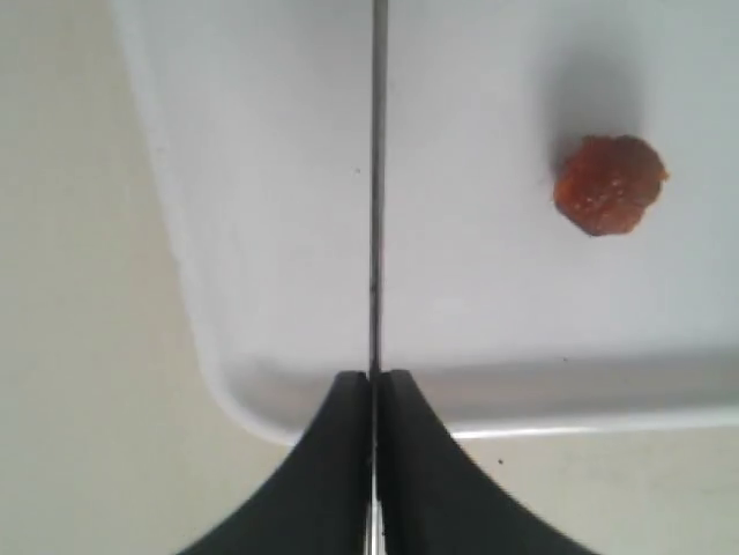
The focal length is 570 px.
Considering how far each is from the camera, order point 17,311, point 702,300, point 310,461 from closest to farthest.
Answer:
point 310,461 → point 702,300 → point 17,311

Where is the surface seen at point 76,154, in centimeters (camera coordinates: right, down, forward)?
(-8.2, -2.8, 16.2)

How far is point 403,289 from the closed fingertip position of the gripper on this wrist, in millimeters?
48

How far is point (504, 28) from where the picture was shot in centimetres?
13.8

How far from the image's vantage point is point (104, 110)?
15.7 cm

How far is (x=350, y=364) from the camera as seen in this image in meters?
0.169

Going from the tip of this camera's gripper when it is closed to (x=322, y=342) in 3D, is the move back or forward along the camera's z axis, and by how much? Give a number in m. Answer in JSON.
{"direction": "forward", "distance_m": 0.048}

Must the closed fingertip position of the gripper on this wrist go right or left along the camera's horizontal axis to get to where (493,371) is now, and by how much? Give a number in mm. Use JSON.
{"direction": "right", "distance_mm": 35}

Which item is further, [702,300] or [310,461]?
[702,300]

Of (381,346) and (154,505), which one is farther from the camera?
(154,505)

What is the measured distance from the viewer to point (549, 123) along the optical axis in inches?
5.65

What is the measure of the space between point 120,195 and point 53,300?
4.2cm

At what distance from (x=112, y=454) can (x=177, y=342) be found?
49mm

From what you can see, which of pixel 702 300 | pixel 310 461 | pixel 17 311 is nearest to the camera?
pixel 310 461

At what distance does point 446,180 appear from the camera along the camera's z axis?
0.494ft

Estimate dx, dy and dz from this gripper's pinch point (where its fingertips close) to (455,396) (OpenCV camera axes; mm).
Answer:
(24, 7, 45)

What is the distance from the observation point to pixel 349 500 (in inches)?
2.80

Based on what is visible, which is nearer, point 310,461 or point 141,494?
point 310,461

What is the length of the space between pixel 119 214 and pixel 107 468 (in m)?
0.088

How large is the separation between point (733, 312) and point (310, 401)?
0.394 feet

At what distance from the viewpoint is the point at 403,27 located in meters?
0.140

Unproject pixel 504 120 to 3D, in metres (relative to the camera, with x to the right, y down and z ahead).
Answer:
(0.035, -0.034, 0.145)

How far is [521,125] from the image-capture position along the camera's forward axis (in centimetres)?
14.4

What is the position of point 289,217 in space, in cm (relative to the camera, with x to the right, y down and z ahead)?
(-2.2, -1.0, 15.9)

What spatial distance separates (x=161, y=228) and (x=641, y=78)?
0.435ft

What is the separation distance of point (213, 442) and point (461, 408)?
0.263 feet

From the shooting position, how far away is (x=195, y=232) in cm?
16.3
